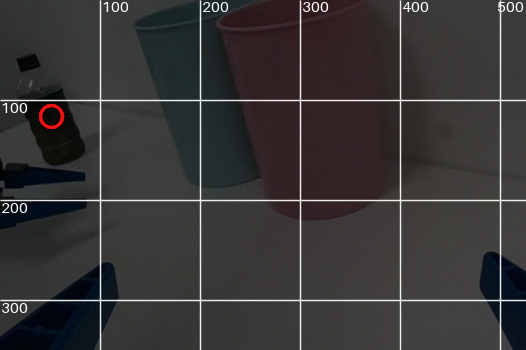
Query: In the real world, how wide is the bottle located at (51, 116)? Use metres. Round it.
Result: 0.07 m
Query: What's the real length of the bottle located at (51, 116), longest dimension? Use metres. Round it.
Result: 0.18 m
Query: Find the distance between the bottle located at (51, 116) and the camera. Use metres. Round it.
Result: 0.80 m
